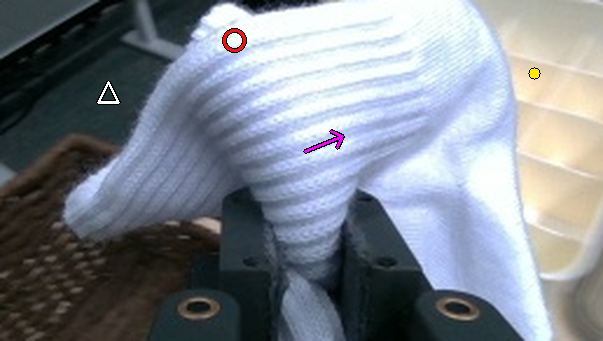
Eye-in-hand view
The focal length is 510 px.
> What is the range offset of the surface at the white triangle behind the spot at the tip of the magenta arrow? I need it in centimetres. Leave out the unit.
168.2
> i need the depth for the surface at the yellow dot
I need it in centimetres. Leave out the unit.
44.7
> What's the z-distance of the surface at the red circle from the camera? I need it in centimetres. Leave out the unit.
8.2
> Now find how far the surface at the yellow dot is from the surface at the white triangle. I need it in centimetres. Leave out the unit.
160.4
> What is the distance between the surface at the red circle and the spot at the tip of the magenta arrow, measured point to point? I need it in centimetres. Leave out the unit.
2.4
